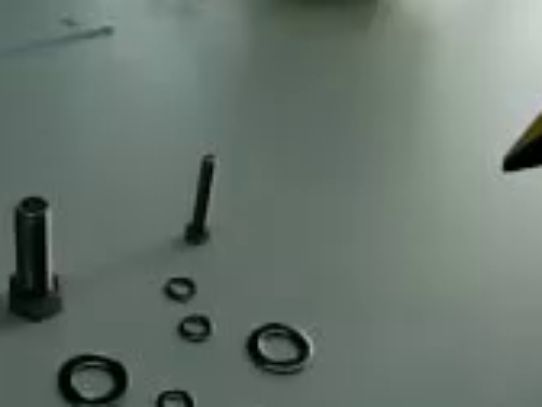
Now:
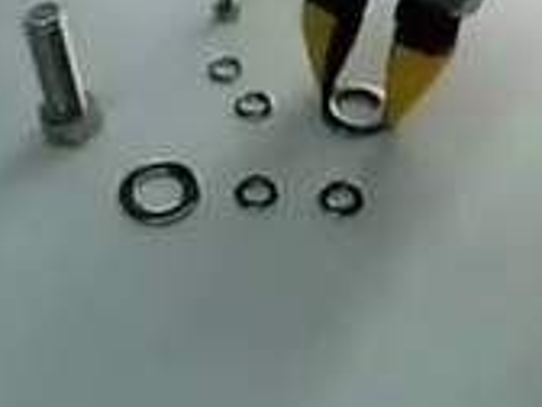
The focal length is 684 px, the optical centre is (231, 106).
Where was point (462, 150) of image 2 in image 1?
out of view
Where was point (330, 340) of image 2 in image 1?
out of view
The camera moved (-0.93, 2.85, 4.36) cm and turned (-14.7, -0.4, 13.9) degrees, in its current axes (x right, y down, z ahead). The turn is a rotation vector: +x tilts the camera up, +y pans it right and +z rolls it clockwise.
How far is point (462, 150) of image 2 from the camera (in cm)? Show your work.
Same point in image 1: out of view, so can't triangulate
Depth by eye ≈ 30.3 cm
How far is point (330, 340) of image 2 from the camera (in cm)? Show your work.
Same point in image 1: out of view, so can't triangulate
Depth by eye ≈ 23.5 cm
